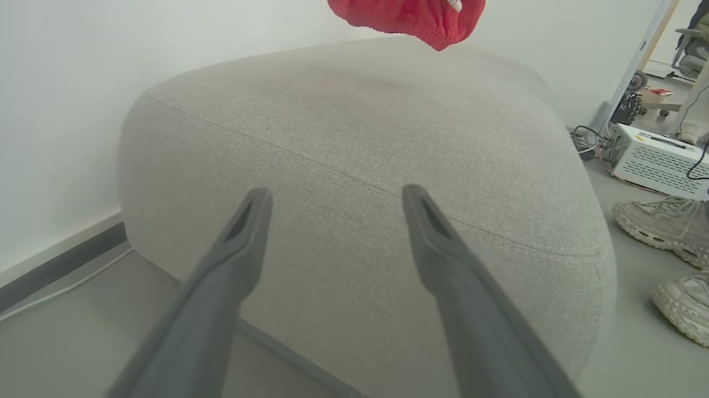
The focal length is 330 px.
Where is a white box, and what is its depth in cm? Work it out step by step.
Position in the image: (665, 159)
Endpoints: (654, 191), (671, 139)
Apparent size = √((671 - 654)² + (191 - 139)²) = 55 px
Actual size ≈ 18.8 cm
Depth = focal length · actual size / apparent size = 330 · 18.8 / 55 = 112.8 cm
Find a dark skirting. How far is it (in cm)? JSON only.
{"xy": [13, 291], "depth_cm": 45.8}
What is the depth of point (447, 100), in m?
0.407
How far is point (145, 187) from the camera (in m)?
0.384
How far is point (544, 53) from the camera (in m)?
1.250
